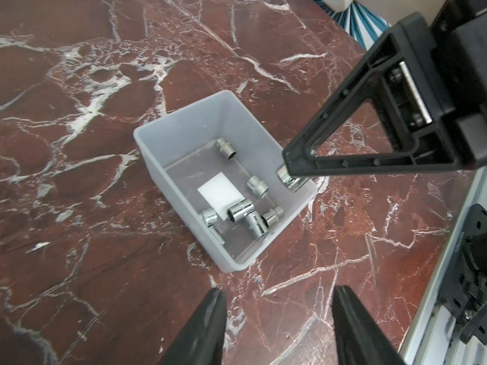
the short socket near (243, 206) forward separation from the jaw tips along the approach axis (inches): 6.1
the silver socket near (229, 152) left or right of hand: left
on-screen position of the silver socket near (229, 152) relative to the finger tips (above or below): above
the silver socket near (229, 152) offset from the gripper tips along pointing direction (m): 0.210
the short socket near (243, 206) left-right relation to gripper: left
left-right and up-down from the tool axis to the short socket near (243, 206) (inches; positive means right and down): -1.5, 3.1
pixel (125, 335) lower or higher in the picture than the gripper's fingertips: lower
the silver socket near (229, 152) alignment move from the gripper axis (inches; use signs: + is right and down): -2.4, 1.8
